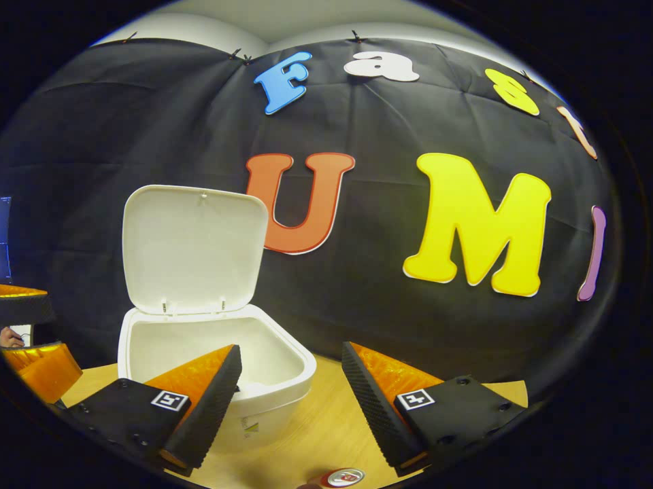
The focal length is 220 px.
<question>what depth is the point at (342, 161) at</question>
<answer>around 520 millimeters</answer>
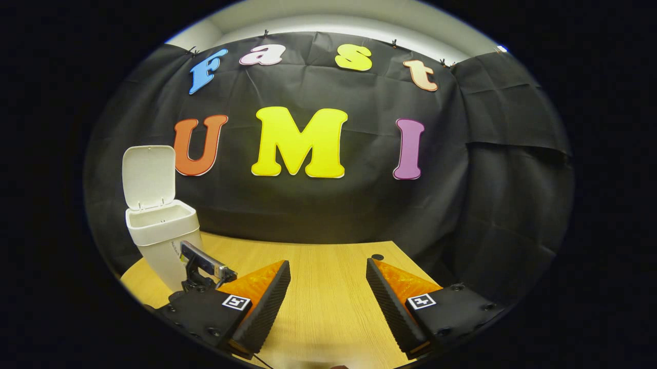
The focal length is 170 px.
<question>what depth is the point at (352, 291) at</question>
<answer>around 419 millimeters</answer>
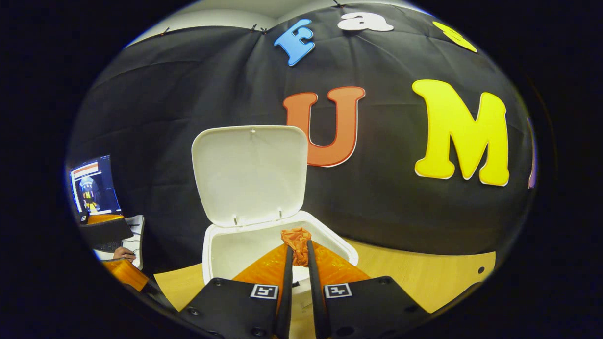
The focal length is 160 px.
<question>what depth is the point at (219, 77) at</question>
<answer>around 567 millimeters</answer>
